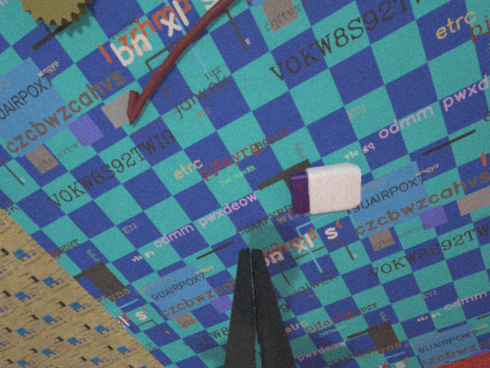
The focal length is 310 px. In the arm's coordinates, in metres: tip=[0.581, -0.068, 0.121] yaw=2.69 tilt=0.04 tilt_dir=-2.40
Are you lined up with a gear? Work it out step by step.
Gear: pixel (52, 5)
Where the gripper would land: (242, 178)
Error right in the picture ≈ -0.102 m
Error up in the picture ≈ 0.103 m
Picture right, in the arm's axes = (cos(yaw), sin(yaw)) = (cos(2.69), sin(2.69)) = (-0.900, 0.436)
Picture up, in the arm's axes = (-sin(yaw), cos(yaw)) = (-0.436, -0.900)
Move = error right × picture right + error up × picture up = -0.102 × (-0.900, 0.436) + 0.103 × (-0.436, -0.900) = (0.047, -0.137) m
Goal = tip + move = (0.581, -0.068) + (0.047, -0.137) = (0.628, -0.205) m
Distance to move = √(0.047² + (-0.137)²) = 0.145 m
Lined up (within 0.02 m)? 0.145 ≥ 0.02, so no
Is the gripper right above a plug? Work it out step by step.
Plug: pixel (326, 189)
Where the gripper would land: (242, 178)
Error right in the picture ≈ 0.054 m
Error up in the picture ≈ -0.002 m
Picture right, in the arm's axes = (cos(yaw), sin(yaw)) = (cos(2.69), sin(2.69)) = (-0.900, 0.436)
Picture up, in the arm's axes = (-sin(yaw), cos(yaw)) = (-0.436, -0.900)
Move = error right × picture right + error up × picture up = 0.054 × (-0.900, 0.436) + (-0.002) × (-0.436, -0.900) = (-0.048, 0.025) m
Goal = tip + move = (0.581, -0.068) + (-0.048, 0.025) = (0.533, -0.043) m
Distance to move = √((-0.048)² + 0.025²) = 0.054 m
Lined up (within 0.02 m)? 0.054 ≥ 0.02, so no
